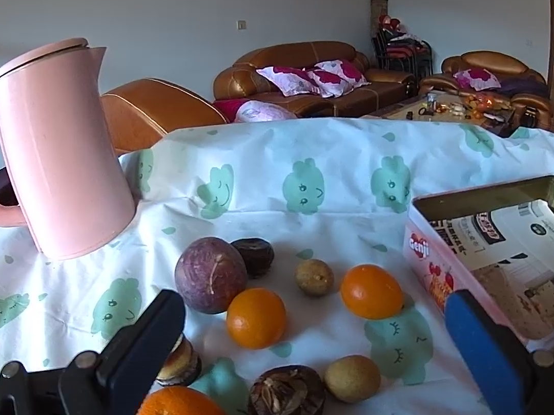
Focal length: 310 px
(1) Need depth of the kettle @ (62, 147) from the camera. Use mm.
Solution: 229
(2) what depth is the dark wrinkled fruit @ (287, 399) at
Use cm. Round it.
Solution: 13
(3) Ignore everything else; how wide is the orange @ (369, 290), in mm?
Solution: 39
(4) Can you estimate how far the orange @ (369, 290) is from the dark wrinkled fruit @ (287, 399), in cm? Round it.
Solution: 8
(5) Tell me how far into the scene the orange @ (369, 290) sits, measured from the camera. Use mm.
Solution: 185
